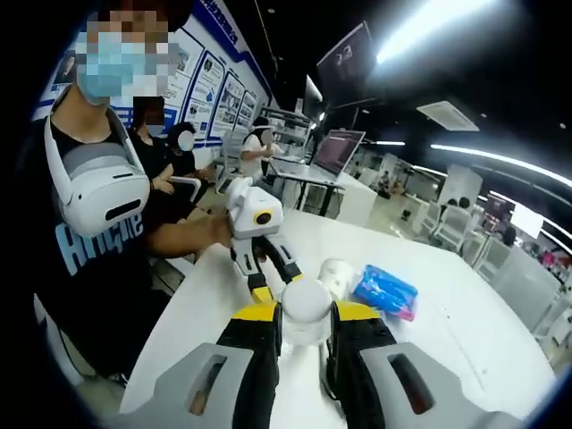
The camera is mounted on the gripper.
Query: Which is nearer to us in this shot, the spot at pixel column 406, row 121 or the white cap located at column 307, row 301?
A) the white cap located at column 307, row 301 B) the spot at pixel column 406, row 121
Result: A
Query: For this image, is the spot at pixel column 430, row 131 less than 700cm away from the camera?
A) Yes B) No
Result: A
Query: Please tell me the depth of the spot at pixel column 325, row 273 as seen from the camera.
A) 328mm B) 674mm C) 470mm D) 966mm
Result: A
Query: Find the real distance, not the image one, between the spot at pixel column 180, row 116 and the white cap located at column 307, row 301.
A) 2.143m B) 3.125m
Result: A
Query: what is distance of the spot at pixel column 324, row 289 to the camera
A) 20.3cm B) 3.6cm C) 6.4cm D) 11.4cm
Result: D
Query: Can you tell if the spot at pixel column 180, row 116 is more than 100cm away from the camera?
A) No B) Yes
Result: B
